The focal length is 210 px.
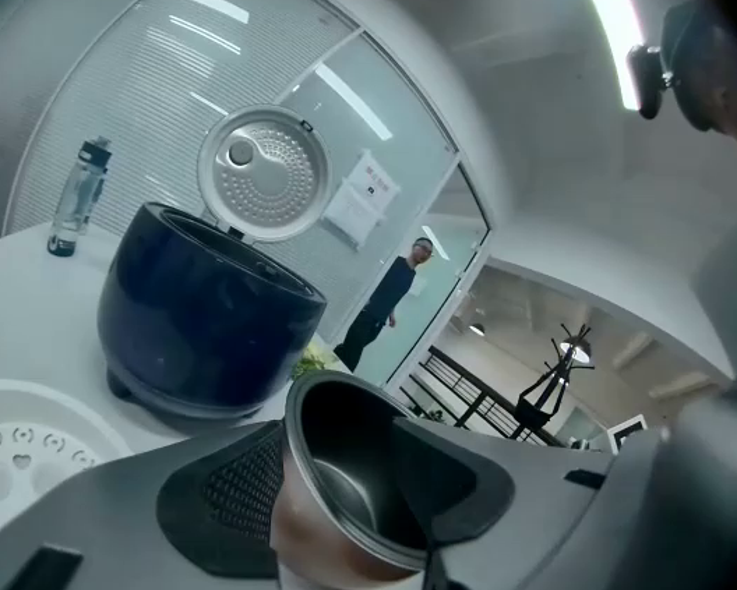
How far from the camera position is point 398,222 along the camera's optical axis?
1.41m

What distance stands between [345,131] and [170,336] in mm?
1279

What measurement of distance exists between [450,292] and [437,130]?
1.40 m

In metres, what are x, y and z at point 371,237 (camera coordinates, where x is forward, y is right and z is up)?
(1.342, 0.026, 0.368)

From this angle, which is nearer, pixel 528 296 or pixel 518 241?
pixel 518 241

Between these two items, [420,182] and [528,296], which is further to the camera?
[528,296]

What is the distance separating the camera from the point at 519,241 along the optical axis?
6.400 feet

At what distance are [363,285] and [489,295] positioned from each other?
3.88 m

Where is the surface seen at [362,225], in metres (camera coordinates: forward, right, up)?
(1.255, -0.033, 0.423)

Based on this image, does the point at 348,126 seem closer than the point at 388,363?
Yes

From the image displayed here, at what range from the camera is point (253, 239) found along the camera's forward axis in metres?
0.36

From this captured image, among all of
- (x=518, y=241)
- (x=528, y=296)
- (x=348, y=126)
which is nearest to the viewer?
(x=348, y=126)

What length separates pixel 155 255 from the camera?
11.5 centimetres

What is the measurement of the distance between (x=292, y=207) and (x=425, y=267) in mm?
1981

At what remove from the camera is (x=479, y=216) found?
1.95 metres

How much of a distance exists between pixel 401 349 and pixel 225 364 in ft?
6.79

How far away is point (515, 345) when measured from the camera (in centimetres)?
446.9

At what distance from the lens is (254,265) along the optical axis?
350mm

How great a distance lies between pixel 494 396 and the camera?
1.58m

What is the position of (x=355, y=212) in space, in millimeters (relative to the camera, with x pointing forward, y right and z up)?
(1200, -70, 483)

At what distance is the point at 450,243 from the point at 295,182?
1.86 meters

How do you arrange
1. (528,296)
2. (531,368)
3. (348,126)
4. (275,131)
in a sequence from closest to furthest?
(275,131) → (348,126) → (528,296) → (531,368)

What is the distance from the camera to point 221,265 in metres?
0.14
